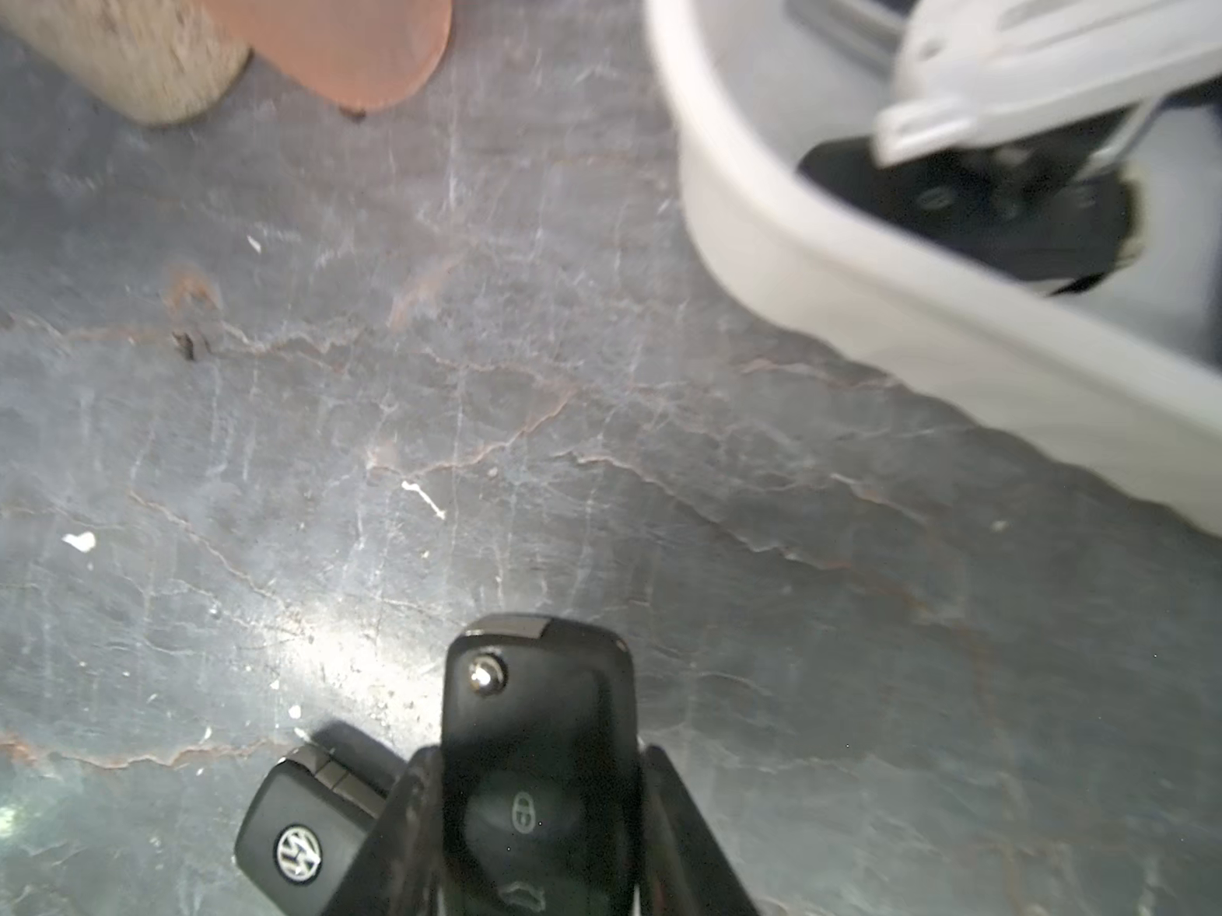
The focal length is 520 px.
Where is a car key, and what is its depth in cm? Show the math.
Location: (540, 683)
Edge pixels: (443, 773), (639, 773)
Span in the image = 639 − 443 = 196 px
Physical span ≈ 3.2 cm
Distance = focal length × physical span / span in the image = 520 × 3.2 / 196 = 8.5 cm
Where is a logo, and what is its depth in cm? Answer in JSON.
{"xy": [297, 851], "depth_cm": 13.3}
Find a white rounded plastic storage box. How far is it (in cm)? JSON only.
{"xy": [950, 311], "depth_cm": 6.9}
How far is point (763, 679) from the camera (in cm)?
13.1
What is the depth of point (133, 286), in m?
0.17
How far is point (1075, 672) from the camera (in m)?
0.12
